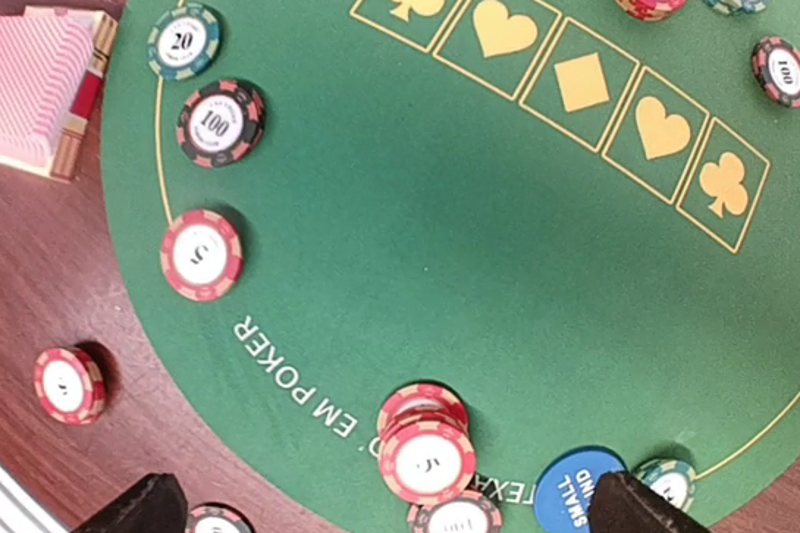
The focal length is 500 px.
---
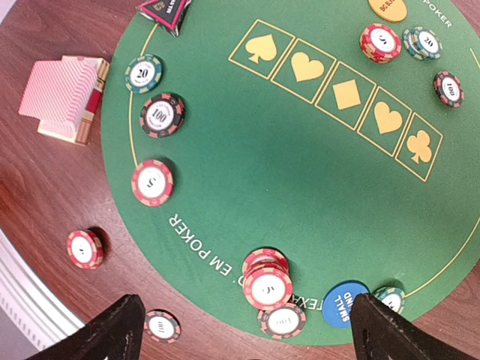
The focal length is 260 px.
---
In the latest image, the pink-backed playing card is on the left.
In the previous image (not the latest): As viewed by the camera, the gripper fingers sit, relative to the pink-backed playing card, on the right.
